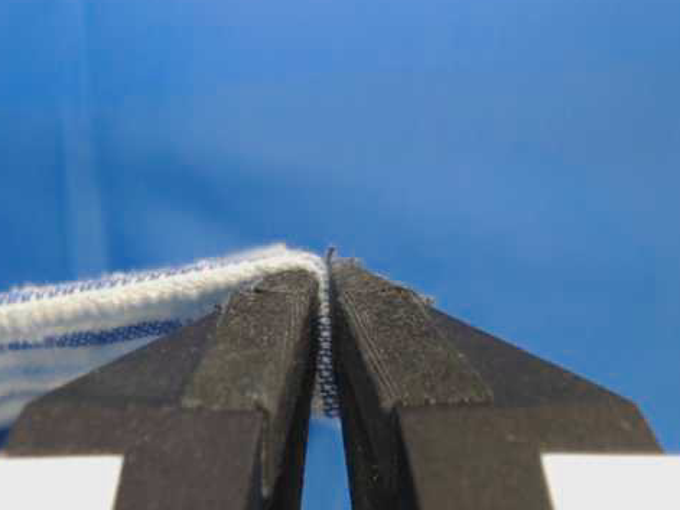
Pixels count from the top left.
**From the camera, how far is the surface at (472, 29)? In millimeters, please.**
about 342 millimeters

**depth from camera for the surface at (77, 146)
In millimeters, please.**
about 299 millimeters

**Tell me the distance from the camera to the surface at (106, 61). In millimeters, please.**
about 315 millimeters

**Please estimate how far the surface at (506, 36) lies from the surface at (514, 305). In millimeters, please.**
about 109 millimeters

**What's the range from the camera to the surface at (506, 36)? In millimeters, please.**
about 342 millimeters

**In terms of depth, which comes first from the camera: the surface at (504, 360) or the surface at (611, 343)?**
the surface at (504, 360)

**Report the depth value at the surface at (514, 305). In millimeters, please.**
about 292 millimeters

